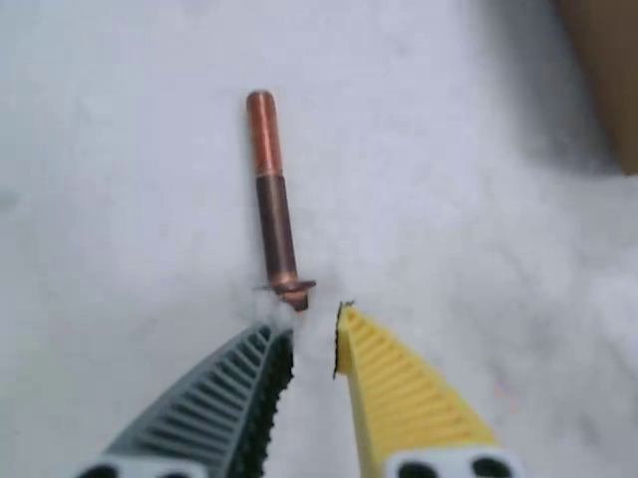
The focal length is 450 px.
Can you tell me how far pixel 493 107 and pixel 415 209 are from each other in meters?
0.043

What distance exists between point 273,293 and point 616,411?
0.117 metres

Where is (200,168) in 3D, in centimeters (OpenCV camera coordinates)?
(-4.2, -2.5, 15.8)

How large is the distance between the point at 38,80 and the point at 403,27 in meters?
0.132

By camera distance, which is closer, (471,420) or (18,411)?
(471,420)

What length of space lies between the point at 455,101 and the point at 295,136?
5.5 cm

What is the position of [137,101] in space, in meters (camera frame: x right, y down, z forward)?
(-0.065, -0.049, 0.161)

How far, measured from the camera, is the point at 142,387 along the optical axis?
0.155 m

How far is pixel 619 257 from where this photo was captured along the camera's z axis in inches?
5.76

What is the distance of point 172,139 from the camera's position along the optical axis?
15.9 cm

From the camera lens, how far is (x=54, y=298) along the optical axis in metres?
0.159

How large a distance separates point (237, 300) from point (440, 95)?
0.323 feet

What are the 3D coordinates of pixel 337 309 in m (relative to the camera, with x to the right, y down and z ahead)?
(0.006, 0.024, 0.152)

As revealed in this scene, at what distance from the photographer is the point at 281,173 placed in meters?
0.148

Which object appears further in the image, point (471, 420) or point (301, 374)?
point (301, 374)

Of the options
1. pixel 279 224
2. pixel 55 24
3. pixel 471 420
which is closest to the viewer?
pixel 471 420

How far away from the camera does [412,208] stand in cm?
15.2

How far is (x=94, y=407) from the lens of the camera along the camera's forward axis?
0.156 meters

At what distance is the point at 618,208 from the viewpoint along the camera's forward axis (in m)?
0.147

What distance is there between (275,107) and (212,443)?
11.2 cm

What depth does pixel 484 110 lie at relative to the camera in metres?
0.152

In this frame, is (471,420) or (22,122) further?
(22,122)

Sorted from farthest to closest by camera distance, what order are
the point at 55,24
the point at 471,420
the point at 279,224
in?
the point at 55,24 → the point at 279,224 → the point at 471,420
